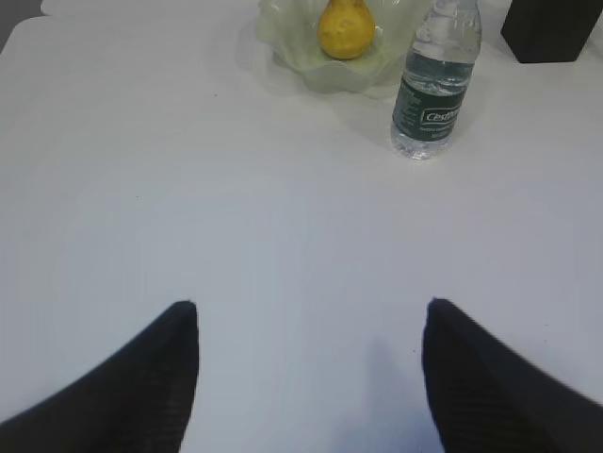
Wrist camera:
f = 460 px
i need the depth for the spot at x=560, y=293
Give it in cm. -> 37.2 cm
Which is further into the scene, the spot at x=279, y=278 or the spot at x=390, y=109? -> the spot at x=390, y=109
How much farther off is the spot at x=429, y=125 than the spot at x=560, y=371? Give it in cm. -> 9.2 cm
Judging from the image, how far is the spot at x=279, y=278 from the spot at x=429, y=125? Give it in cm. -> 19.6 cm
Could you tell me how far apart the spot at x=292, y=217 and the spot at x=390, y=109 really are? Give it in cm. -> 18.6 cm
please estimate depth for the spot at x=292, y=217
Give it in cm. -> 41.8 cm
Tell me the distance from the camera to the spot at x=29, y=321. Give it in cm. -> 35.6 cm
